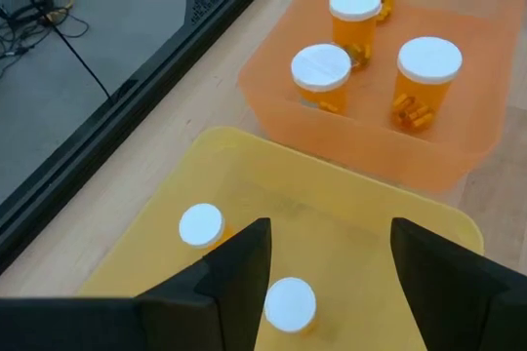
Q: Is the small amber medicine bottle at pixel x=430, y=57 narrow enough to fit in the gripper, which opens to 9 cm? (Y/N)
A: Y
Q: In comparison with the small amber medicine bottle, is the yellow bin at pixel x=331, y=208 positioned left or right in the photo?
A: Left
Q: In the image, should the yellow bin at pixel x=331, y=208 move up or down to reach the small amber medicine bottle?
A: Up
